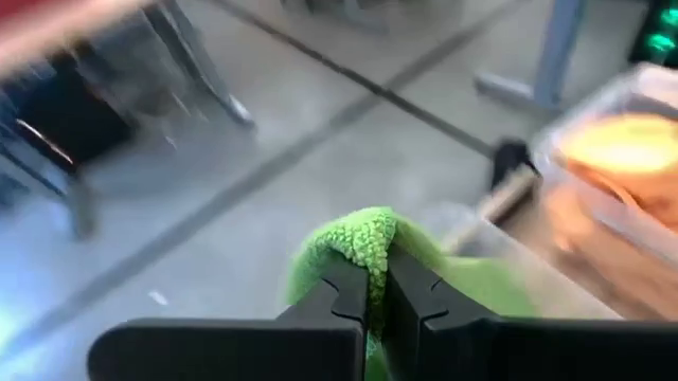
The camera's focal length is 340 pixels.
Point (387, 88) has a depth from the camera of 2.15 m.
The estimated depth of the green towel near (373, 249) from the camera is 0.08 m.
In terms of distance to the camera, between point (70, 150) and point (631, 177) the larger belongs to point (70, 150).
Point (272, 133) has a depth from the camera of 2.14 m.
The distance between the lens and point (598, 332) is 0.04 m.
